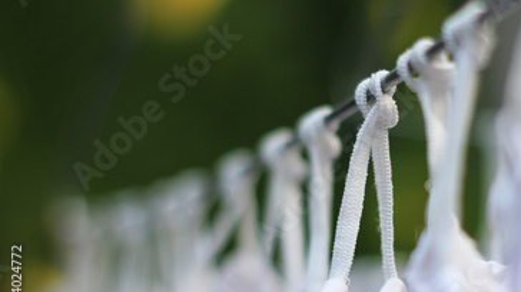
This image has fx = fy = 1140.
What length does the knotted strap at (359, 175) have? It measures roughly 6.1 cm.
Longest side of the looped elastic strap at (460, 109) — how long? Looks like 6.6 cm.
